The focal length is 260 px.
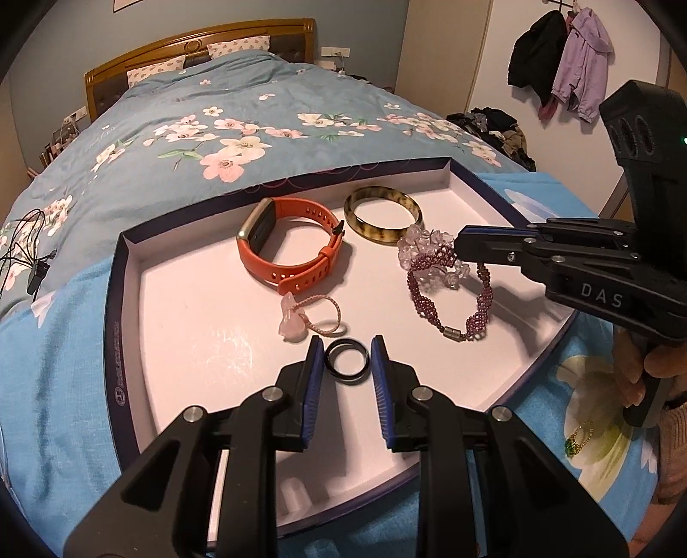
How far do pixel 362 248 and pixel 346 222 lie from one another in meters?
0.029

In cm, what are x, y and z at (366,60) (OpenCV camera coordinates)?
(18.4, -191.5, 175.1)

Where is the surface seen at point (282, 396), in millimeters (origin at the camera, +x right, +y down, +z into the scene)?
(-20, 38, 76)

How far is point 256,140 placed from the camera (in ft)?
1.374

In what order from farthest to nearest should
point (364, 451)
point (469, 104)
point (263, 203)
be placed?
point (469, 104) → point (263, 203) → point (364, 451)

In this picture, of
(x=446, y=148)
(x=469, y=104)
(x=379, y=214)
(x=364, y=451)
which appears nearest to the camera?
(x=364, y=451)

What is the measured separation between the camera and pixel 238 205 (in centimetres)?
16.9

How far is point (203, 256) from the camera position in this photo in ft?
0.533

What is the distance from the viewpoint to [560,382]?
12.4 cm

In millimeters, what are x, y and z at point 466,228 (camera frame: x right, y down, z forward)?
(75, -31, 150)

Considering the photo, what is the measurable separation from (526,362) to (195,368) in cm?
19.5

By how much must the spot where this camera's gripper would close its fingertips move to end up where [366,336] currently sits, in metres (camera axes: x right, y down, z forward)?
(0.011, -0.003, 0.009)

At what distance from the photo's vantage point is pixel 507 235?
4.95 inches

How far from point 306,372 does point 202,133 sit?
533 millimetres

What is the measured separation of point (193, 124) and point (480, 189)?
60.4 cm

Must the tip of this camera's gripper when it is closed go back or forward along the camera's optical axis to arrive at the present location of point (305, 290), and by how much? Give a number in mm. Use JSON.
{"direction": "forward", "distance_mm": 22}

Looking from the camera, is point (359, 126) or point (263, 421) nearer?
point (263, 421)

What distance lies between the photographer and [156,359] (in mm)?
114

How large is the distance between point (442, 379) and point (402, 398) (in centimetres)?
5.9

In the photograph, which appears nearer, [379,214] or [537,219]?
[379,214]

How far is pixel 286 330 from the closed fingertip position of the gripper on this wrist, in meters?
0.031

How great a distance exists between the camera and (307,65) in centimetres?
131.9

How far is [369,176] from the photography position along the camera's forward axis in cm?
20.7

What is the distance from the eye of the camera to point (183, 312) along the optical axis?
0.135 m

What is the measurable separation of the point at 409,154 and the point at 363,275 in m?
0.423

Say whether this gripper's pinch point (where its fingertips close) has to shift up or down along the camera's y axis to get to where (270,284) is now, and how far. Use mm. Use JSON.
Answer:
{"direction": "up", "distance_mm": 30}

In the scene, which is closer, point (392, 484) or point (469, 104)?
point (392, 484)
